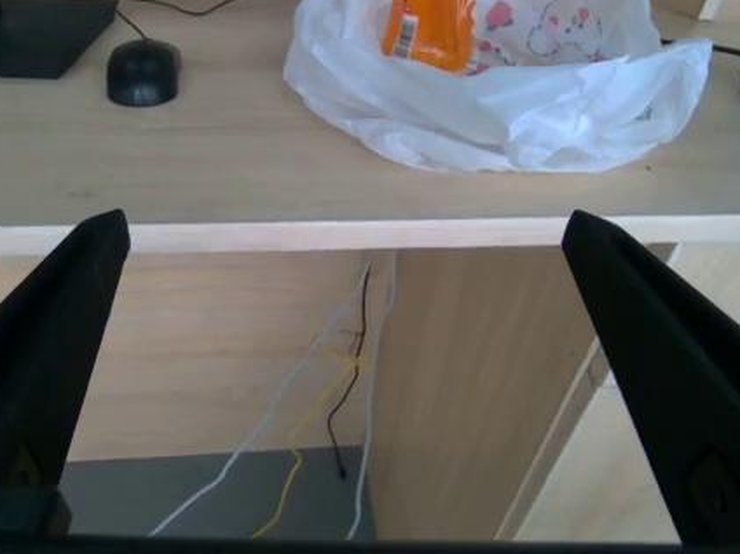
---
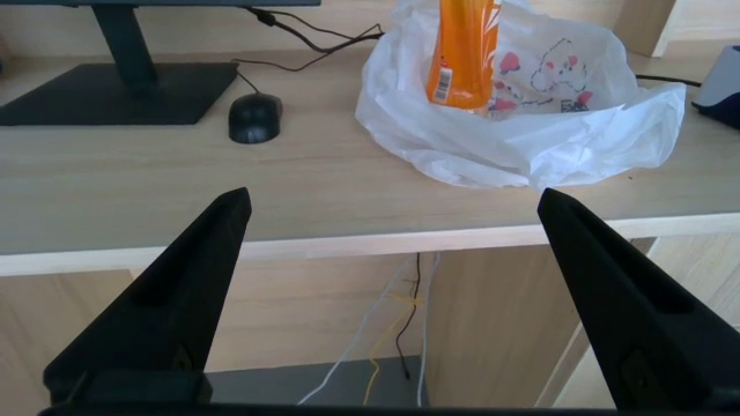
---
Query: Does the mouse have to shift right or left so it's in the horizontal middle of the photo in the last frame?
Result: right
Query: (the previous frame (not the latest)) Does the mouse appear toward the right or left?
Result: left
